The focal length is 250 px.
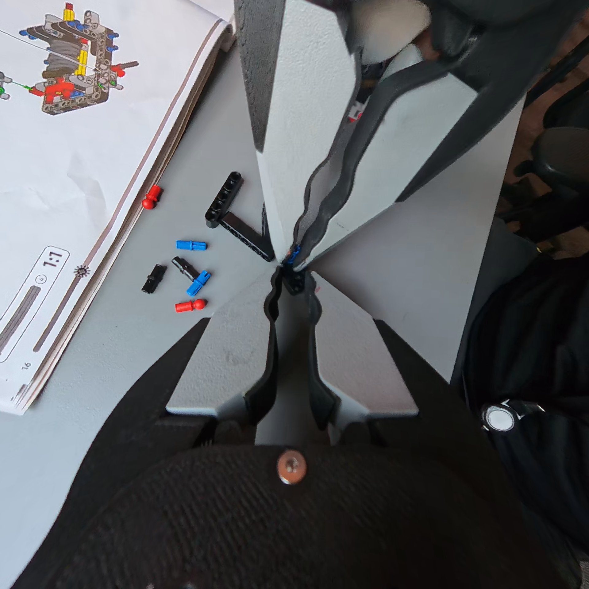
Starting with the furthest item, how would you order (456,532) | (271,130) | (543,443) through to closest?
(543,443)
(271,130)
(456,532)

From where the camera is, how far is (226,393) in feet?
0.22

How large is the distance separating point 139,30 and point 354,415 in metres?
0.24

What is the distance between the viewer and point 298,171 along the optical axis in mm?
96

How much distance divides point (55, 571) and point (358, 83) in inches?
5.07

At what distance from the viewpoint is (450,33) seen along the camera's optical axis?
67 mm

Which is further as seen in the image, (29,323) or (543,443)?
(543,443)

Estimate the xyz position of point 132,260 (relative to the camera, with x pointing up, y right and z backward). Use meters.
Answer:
(0.018, -0.088, -0.134)

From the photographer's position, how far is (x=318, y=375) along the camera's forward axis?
73mm

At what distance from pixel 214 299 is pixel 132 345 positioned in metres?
0.04

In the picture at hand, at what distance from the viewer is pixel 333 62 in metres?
0.07

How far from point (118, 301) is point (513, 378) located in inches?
14.17

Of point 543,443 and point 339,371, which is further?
point 543,443

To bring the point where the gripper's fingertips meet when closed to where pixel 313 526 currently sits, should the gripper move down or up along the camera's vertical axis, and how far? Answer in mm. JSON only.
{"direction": "down", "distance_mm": 55}

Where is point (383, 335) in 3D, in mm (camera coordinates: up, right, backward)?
(-14, 32, -88)

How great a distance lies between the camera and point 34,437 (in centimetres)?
10.6

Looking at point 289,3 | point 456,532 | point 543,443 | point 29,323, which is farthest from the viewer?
point 543,443

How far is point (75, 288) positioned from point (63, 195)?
0.05 meters

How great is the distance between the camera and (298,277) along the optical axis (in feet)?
0.49

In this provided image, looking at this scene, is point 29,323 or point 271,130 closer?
point 271,130

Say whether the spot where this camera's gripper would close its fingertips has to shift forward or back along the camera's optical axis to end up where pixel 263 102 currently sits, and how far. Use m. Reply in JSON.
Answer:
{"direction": "back", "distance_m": 0.073}

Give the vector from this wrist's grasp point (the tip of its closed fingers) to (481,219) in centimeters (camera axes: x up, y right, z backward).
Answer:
(5.0, 16.2, -6.2)

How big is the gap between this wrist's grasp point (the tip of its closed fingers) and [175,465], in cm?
11.6

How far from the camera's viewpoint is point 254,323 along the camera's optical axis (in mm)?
92

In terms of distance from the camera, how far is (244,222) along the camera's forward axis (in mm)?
156

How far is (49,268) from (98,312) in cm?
3.0

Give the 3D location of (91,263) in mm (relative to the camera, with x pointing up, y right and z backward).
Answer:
(16, -103, -125)
